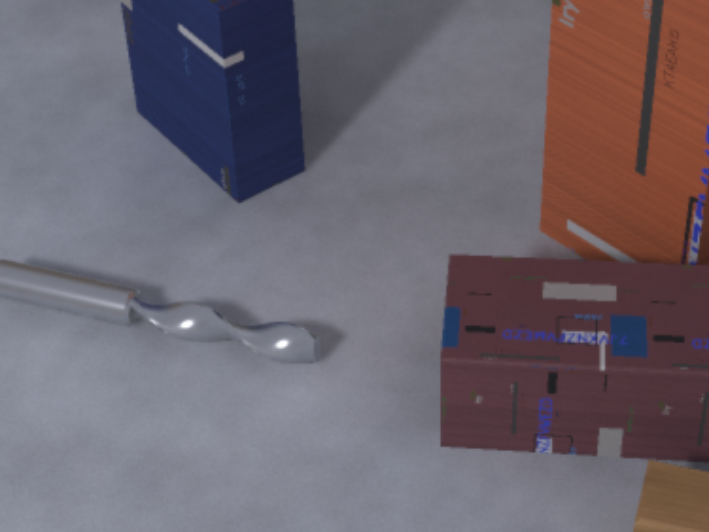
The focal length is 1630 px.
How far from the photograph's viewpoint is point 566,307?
0.479m

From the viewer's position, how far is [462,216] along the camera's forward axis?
1.864ft

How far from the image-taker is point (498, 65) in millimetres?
634

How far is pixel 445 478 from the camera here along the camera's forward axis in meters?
0.482

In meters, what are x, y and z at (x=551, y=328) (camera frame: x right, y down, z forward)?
(0.057, 0.018, 0.473)

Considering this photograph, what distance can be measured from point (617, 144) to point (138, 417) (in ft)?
0.559

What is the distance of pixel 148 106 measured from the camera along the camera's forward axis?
60.7 cm

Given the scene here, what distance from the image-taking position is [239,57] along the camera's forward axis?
1.766 feet

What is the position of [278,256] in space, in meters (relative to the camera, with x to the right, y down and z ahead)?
(-0.026, -0.003, 0.556)

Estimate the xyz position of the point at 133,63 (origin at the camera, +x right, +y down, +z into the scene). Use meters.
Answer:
(-0.082, -0.075, 0.601)

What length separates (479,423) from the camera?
48.1 centimetres

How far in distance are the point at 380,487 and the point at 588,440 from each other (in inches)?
2.45

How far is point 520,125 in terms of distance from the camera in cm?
60.5

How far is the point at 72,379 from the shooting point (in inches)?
20.33
